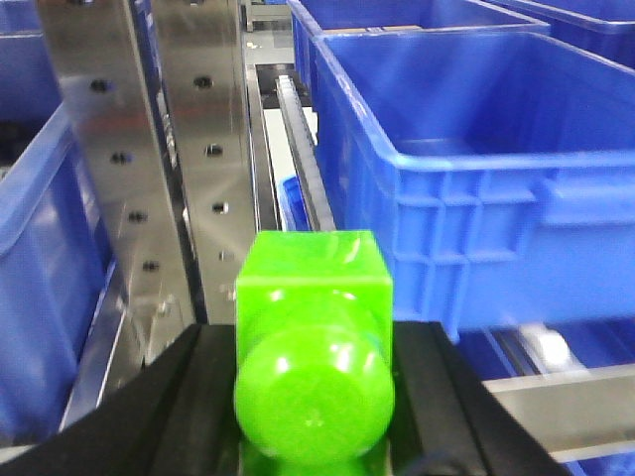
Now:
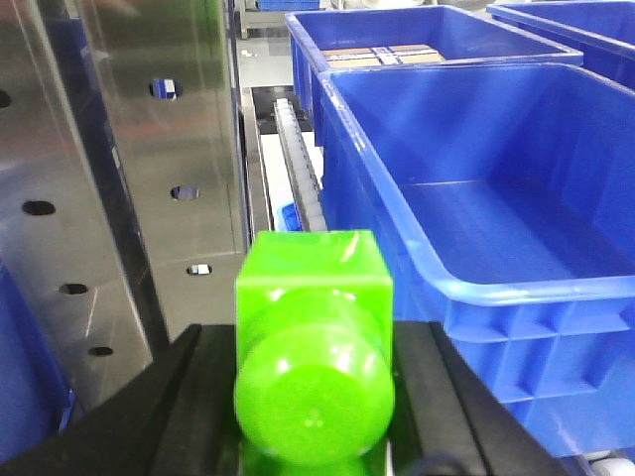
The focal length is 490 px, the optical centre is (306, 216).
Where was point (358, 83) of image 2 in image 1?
[349, 46]
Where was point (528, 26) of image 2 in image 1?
[509, 6]
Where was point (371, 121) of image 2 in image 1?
[360, 82]
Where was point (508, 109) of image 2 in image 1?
[482, 73]
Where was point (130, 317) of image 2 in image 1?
[163, 189]
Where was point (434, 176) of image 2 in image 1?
[416, 134]
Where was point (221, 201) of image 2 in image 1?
[232, 95]
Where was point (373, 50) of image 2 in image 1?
[368, 29]
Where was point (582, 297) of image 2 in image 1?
[497, 171]
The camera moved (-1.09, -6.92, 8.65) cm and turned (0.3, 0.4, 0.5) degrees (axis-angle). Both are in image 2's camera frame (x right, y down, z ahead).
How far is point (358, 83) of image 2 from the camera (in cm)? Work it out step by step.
Match in image 1: (349, 46)
Lens distortion: small
With the camera's turn undone = (349, 46) rotated by (-0.3, -0.4, -0.5) degrees = (344, 49)
Disparity in y = 49 - 83 = -34 px
Pixels from centre = 49 - 216 = -167 px
Depth = (focal length * move down - pixels from centre * move ahead) / disparity = (490 * (-6.92) - (-167) * 8.65) / (-34) = (-3390.8 - (-1444.55)) / (-34) = -1946.25 / (-34) = 57.2 cm
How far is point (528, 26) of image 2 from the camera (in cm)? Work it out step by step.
Match in image 1: (509, 6)
Lens distortion: small
With the camera's turn undone = (509, 6) rotated by (-0.3, -0.4, -0.5) degrees = (503, 8)
Disparity in x = 503 - 528 = -25 px
Pixels from centre = 503 - 306 = 197 px
Depth = (focal length * move right - pixels from centre * move ahead) / disparity = (490 * (-1.09) - 197 * 8.65) / (-25) = (-534.1 - 1704.05) / (-25) = -2238.15 / (-25) = 89.5 cm
